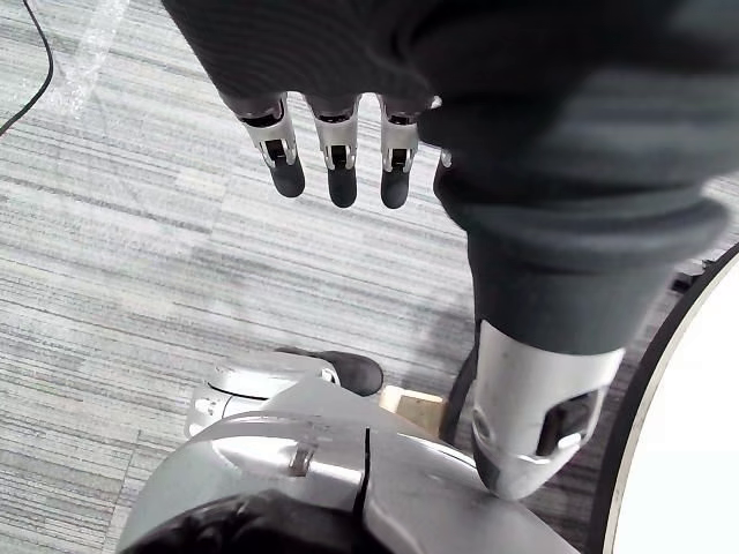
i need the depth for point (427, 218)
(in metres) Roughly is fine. Approximately 0.64m.
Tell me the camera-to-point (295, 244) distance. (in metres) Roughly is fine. Approximately 0.62m.
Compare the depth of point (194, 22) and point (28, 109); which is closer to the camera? Point (194, 22).
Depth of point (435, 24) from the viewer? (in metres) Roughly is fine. Approximately 0.07m.
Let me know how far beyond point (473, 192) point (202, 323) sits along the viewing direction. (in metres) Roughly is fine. Approximately 0.52m.
